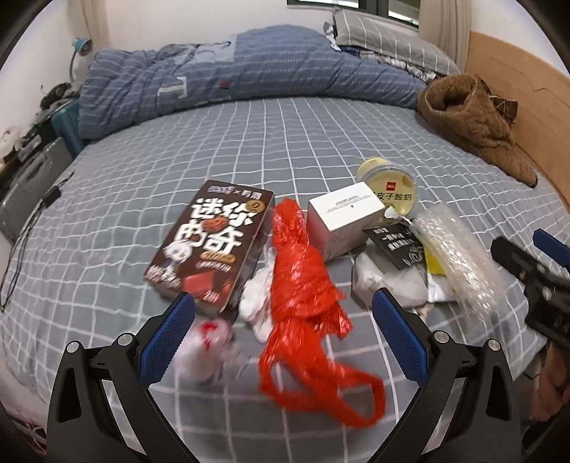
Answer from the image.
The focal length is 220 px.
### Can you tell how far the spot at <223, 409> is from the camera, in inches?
~5.4in

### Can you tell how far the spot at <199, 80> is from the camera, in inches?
~23.4in

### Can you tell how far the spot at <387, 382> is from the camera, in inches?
~5.7in

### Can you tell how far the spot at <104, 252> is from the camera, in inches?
~9.8in

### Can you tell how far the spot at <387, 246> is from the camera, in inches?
~8.0in

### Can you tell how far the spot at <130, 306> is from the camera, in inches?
~7.6in

